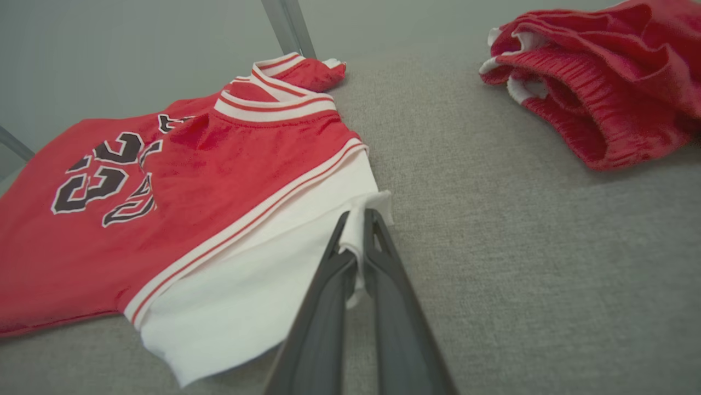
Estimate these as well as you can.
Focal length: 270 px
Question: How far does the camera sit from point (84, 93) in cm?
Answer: 72.3 cm

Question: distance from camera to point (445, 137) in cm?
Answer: 18.3 cm

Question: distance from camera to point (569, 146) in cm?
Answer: 14.9 cm

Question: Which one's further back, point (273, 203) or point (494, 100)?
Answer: point (494, 100)

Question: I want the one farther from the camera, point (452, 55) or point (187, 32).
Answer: point (187, 32)

